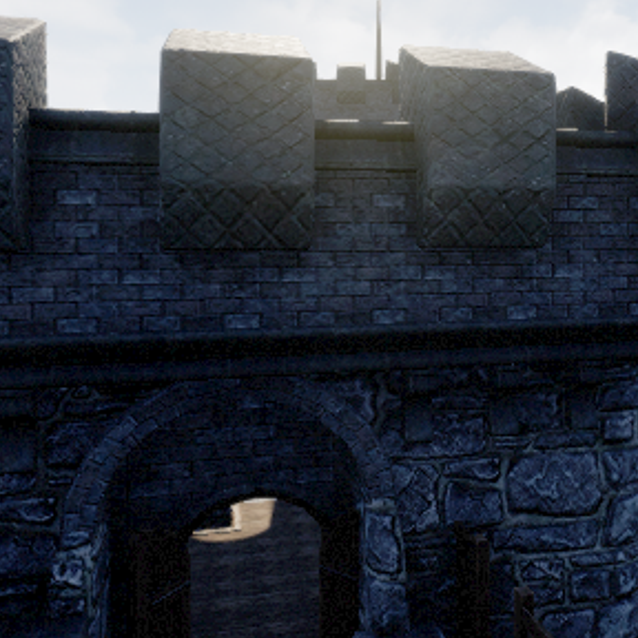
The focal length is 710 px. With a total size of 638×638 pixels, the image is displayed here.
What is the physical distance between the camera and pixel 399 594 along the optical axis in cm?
806

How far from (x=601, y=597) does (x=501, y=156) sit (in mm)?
5497

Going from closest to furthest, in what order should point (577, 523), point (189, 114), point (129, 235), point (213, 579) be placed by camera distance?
point (189, 114) → point (129, 235) → point (577, 523) → point (213, 579)

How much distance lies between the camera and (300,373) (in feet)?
24.3

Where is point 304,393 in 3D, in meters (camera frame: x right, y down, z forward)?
(-0.10, 0.75, 7.77)

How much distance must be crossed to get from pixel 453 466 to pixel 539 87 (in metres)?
4.29

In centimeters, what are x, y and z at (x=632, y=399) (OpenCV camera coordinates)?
(385, 97, 842)

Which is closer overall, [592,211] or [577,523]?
[592,211]

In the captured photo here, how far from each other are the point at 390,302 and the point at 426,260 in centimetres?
58

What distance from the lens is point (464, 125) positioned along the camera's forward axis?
22.1 feet

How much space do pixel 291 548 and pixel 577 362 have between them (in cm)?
784

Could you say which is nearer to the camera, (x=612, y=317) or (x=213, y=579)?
(x=612, y=317)

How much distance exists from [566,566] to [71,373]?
5930 mm

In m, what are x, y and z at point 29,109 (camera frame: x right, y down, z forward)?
(-2.63, -1.97, 6.75)

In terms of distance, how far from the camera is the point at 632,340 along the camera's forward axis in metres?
7.91

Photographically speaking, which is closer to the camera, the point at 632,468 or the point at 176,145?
the point at 176,145

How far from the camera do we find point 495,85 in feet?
22.0

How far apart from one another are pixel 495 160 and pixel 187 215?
3020 millimetres

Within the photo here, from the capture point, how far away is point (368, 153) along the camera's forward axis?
23.3ft

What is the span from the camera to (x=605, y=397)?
27.3 feet

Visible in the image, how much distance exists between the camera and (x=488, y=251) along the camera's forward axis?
7.43 m

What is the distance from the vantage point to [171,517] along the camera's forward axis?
8891 millimetres

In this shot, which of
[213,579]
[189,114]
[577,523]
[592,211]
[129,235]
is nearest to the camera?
[189,114]
